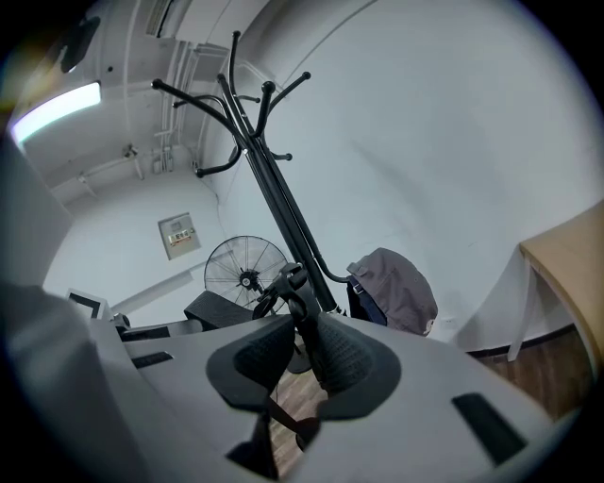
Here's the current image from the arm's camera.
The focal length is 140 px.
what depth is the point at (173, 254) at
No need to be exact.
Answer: 148cm
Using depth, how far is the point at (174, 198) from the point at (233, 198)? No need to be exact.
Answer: 103cm
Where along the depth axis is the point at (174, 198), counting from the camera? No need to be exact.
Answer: 161cm
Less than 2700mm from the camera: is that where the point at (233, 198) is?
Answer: yes
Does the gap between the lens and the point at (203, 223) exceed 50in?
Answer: yes
